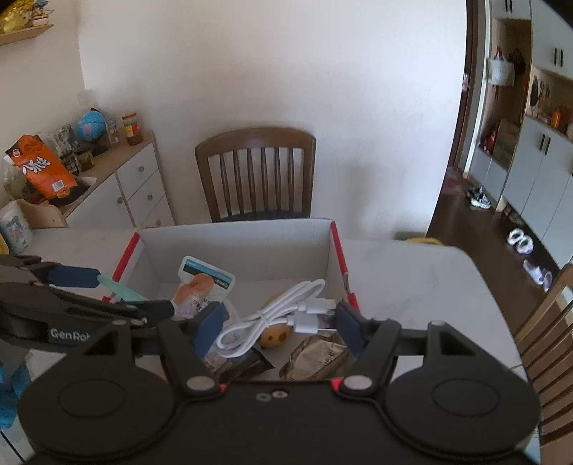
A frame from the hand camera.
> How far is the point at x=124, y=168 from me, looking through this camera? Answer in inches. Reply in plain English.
The depth is 32.7 inches.
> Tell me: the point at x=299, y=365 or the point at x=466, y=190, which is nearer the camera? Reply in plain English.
The point at x=299, y=365 sits closer.
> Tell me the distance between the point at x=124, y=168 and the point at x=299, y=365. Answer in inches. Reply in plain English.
Close to 36.2 inches.
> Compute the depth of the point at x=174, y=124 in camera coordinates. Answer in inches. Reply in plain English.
38.4 inches from the camera.
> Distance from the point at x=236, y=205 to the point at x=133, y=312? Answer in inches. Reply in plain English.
Roughly 39.9 inches.
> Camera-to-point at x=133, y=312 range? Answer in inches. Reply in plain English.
Maybe 5.3 inches.
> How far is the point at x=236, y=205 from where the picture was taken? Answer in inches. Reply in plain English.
44.2 inches, roughly.
